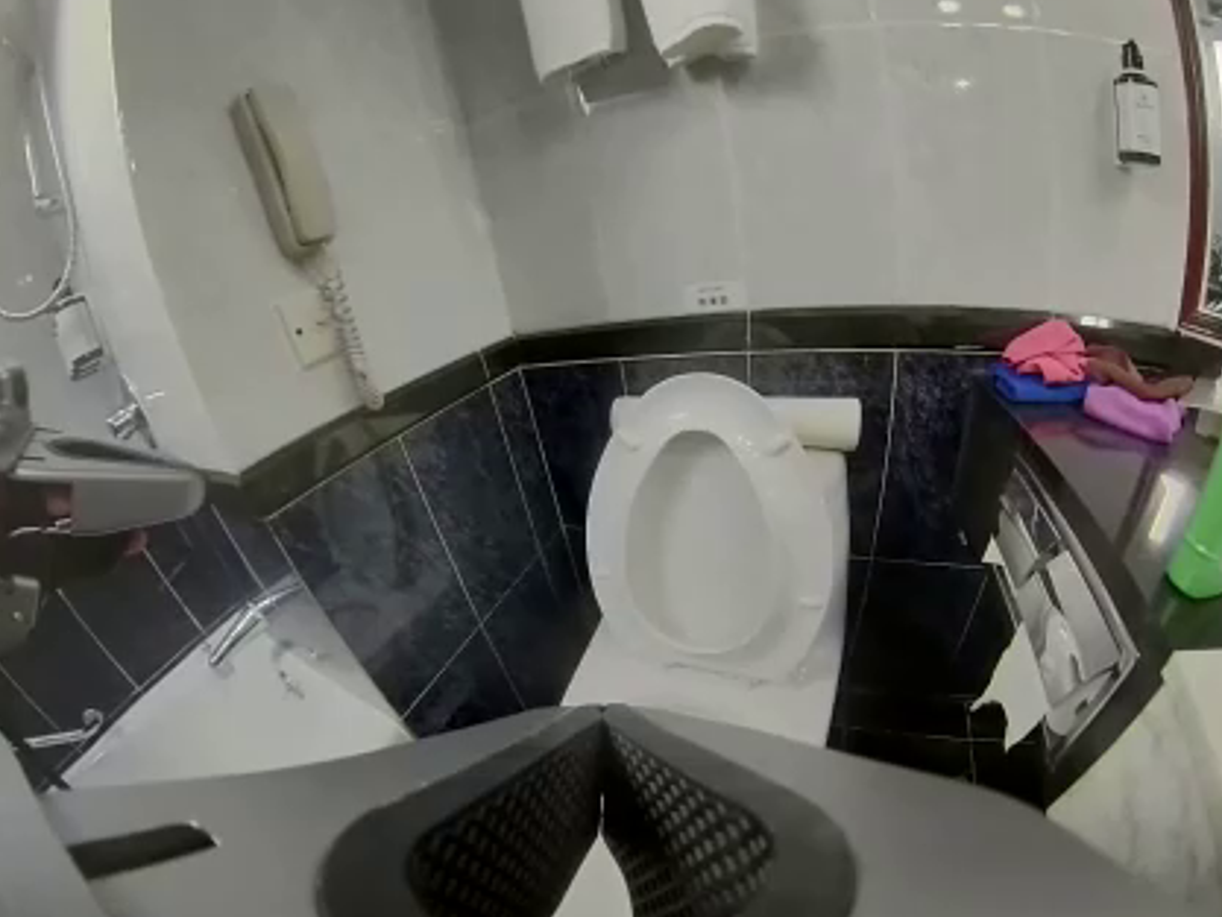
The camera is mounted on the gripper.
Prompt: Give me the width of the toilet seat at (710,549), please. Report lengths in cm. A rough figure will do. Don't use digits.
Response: thirty-five centimetres

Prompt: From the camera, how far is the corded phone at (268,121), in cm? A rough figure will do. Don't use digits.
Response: thirty-four centimetres

